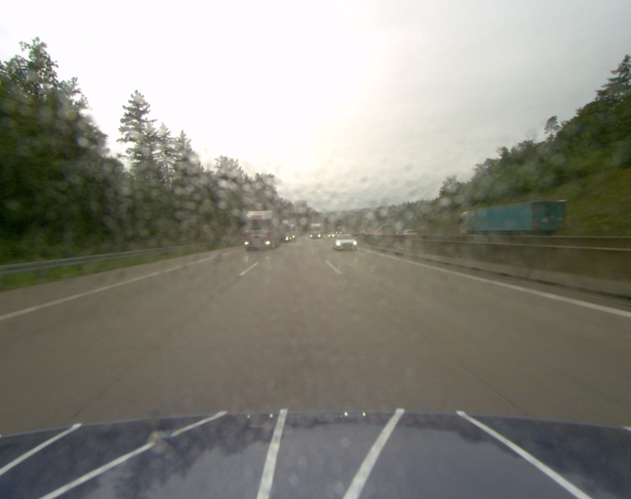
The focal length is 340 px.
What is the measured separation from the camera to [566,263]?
946 centimetres

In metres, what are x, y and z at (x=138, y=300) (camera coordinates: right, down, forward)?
(-4.72, 1.34, 8.70)

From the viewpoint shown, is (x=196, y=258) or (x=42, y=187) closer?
(x=42, y=187)

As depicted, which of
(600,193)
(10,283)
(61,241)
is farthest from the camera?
(600,193)

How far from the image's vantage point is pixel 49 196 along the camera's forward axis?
17.7 m

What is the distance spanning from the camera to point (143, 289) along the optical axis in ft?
34.7

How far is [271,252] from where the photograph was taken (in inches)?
1161

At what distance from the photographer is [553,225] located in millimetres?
27424

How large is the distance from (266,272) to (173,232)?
27900mm

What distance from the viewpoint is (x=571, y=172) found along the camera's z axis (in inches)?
2130

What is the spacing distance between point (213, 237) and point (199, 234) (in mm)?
4649

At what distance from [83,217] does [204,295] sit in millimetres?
19830

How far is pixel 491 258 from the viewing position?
1272 cm

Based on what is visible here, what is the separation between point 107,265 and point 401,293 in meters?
16.4

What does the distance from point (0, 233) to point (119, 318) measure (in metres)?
15.1

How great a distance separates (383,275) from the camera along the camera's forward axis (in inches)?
531

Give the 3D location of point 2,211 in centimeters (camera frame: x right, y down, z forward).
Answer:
(-1476, -176, 1471)

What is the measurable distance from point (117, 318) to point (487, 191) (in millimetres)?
84968

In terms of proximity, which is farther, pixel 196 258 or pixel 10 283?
pixel 196 258

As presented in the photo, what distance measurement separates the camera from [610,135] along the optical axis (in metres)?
66.4

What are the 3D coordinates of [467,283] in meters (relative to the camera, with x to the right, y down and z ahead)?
(4.60, 1.01, 11.22)

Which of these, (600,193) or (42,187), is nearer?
(42,187)

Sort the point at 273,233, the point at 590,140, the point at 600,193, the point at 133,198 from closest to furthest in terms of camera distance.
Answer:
the point at 133,198
the point at 273,233
the point at 600,193
the point at 590,140
